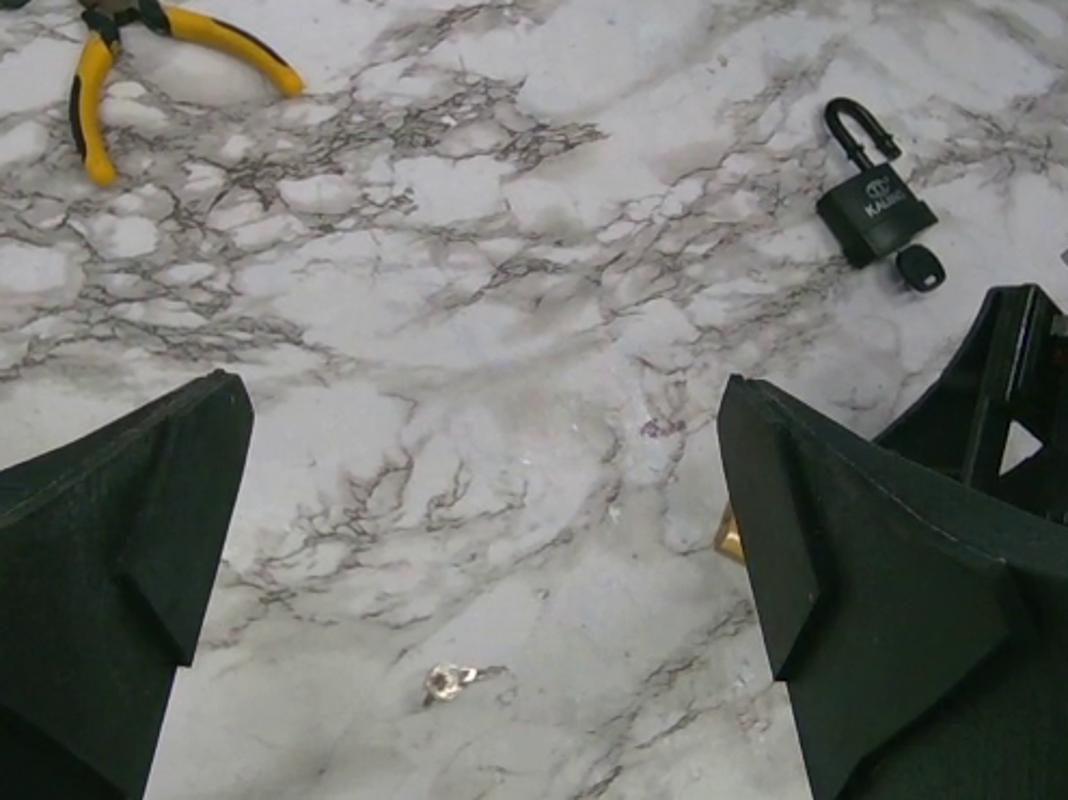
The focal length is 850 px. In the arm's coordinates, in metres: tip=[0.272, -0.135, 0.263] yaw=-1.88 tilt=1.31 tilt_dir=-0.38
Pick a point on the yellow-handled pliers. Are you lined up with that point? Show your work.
Yellow-handled pliers: at (117, 3)
Where the gripper would land, going straight down: (367, 563)
Offset right in the image ≈ -0.147 m
Offset up in the image ≈ 0.267 m
Image right, in the arm's axes = (cos(yaw), sin(yaw)) = (cos(-1.88), sin(-1.88)) = (-0.304, -0.953)
Image up, in the arm's axes = (-sin(yaw), cos(yaw)) = (0.953, -0.304)
Move = offset right * image right + offset up * image up = -0.147 * (-0.304, -0.953) + 0.267 * (0.953, -0.304) = (0.299, 0.059) m
Target = tip + move = (0.272, -0.135) + (0.299, 0.059) = (0.571, -0.076) m
Distance to move = sqrt(0.299^2 + 0.059^2) = 0.305 m
Lined up (within 0.02 m)? 0.305 >= 0.02, so no
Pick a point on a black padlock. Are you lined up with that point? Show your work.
Black padlock: at (874, 216)
Where the gripper would land, going straight down: (367, 563)
Offset right in the image ≈ 0.270 m
Offset up in the image ≈ 0.193 m
Image right, in the arm's axes = (cos(yaw), sin(yaw)) = (cos(-1.88), sin(-1.88)) = (-0.304, -0.953)
Image up, in the arm's axes = (-sin(yaw), cos(yaw)) = (0.953, -0.304)
Move = offset right * image right + offset up * image up = 0.270 * (-0.304, -0.953) + 0.193 * (0.953, -0.304) = (0.102, -0.316) m
Target = tip + move = (0.272, -0.135) + (0.102, -0.316) = (0.374, -0.451) m
Distance to move = sqrt(0.102^2 + (-0.316)^2) = 0.332 m
Lined up (within 0.02 m)? 0.332 >= 0.02, so no
